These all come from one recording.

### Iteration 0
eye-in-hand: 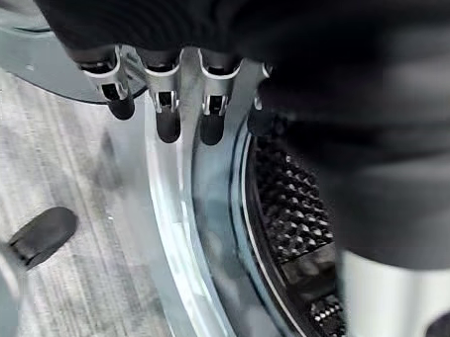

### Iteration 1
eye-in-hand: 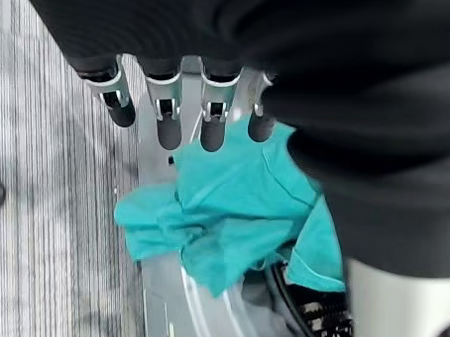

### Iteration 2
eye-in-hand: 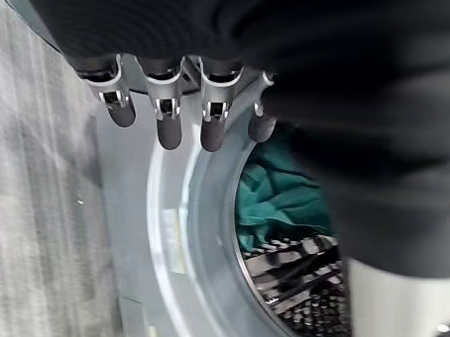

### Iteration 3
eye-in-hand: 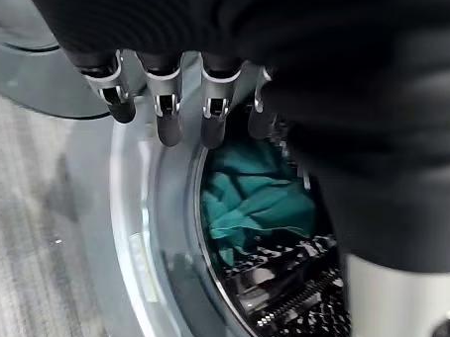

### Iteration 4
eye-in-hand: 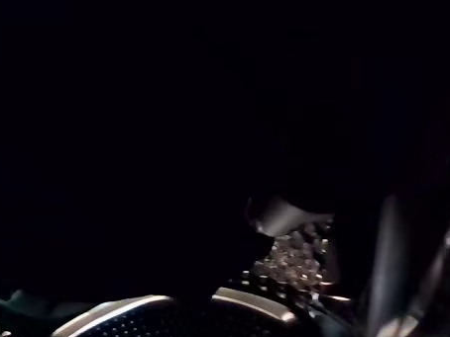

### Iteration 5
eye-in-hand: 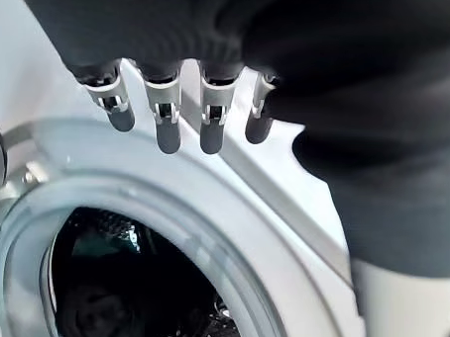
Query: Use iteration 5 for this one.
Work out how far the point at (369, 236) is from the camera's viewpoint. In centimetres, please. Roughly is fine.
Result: 8 cm
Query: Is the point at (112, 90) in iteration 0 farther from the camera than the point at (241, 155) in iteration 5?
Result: nope
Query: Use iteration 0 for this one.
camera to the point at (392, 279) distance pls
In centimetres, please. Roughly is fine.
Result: 7 cm
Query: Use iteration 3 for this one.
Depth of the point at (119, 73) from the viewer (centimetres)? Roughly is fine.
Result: 13 cm
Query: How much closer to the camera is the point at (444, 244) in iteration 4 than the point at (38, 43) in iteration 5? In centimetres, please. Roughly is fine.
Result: 18 cm
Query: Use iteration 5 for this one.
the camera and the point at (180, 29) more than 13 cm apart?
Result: nope
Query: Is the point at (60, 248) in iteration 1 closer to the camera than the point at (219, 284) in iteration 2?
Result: nope
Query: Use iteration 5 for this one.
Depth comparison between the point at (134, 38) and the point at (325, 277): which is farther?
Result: the point at (325, 277)
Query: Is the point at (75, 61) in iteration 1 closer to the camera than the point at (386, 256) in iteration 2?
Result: nope
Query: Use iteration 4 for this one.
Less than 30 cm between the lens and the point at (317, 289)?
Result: yep
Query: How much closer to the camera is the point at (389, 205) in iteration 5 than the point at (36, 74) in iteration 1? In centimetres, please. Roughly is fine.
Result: 45 cm
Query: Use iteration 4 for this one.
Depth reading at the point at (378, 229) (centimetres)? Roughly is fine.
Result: 7 cm
